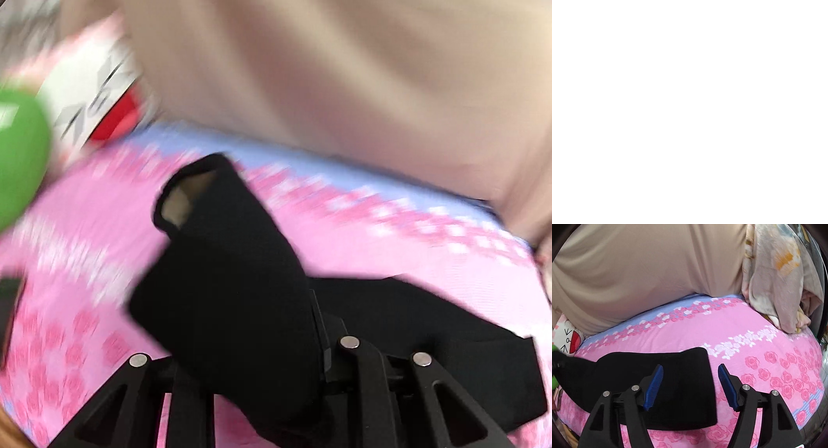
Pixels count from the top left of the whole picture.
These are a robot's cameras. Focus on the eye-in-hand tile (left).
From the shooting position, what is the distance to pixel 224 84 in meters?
0.410

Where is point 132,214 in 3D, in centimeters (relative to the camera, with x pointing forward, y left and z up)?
(31.5, 21.4, 1.6)

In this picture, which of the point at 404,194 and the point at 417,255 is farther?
the point at 404,194

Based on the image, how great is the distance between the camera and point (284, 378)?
6.4 cm

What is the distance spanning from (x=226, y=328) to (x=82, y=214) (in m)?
0.379

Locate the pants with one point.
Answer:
[233,292]

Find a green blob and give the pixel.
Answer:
(3,163)

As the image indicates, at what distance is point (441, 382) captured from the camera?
0.050 meters

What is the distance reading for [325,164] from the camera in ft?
1.646

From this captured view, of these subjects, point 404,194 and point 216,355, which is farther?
point 404,194

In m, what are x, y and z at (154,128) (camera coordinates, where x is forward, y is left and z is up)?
(0.541, 0.317, 0.255)

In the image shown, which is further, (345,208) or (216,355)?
(345,208)

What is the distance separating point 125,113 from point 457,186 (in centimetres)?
77.5

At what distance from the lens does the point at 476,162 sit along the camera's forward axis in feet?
1.139

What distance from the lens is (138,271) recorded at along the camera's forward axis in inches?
9.74

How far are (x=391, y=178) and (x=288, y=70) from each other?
12.39 inches

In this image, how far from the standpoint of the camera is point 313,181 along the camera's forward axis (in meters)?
0.444

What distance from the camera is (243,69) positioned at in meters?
0.378

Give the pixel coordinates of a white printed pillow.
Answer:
(93, 93)

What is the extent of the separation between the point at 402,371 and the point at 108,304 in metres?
0.272
